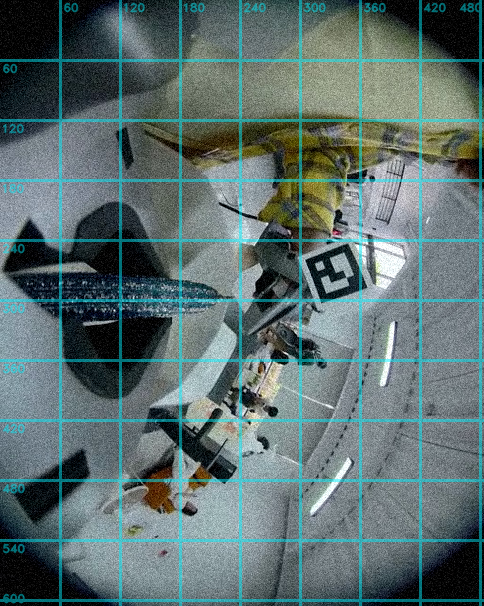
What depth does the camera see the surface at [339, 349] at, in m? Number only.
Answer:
3.33
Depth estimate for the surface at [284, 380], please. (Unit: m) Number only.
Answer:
3.43
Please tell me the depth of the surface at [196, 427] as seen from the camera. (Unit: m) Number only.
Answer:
0.37
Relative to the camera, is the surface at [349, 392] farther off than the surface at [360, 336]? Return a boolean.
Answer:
false
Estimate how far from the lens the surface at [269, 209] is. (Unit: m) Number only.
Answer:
0.22
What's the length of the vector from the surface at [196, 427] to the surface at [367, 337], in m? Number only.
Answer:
4.55
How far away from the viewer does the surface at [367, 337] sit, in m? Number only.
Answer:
3.13
